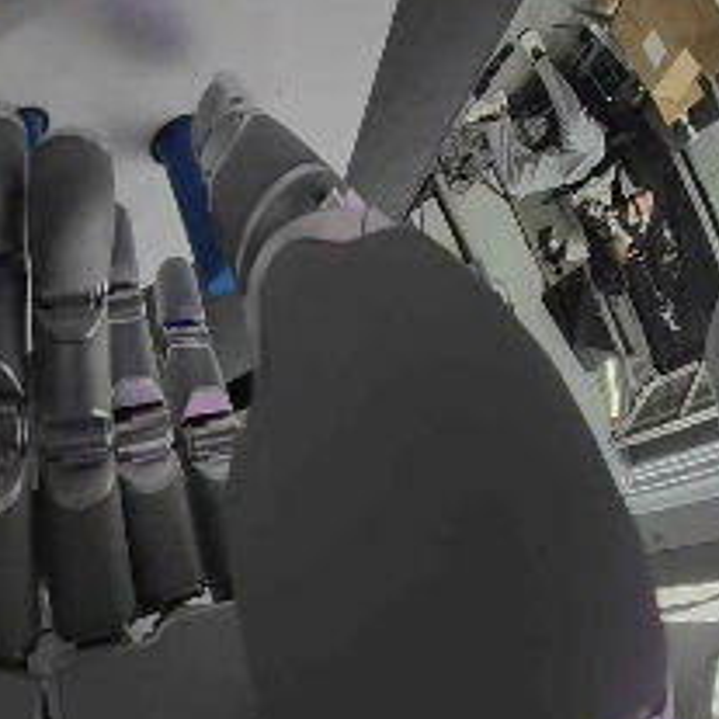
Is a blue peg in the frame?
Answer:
yes
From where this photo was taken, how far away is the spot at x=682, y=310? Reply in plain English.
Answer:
The distance from the camera to the spot at x=682, y=310 is 221 centimeters.
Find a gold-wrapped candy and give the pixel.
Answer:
There isn't a gold-wrapped candy in this view.
